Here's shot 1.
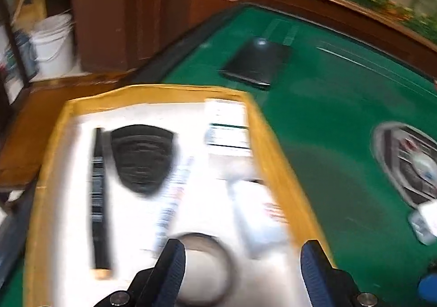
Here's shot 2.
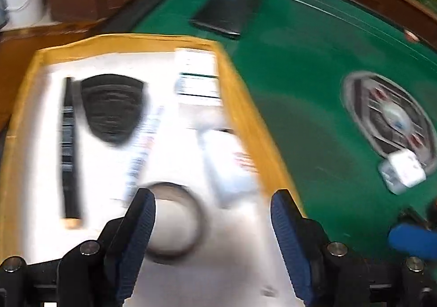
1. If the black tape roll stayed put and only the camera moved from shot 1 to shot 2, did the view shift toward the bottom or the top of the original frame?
the bottom
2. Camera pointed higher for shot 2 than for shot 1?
no
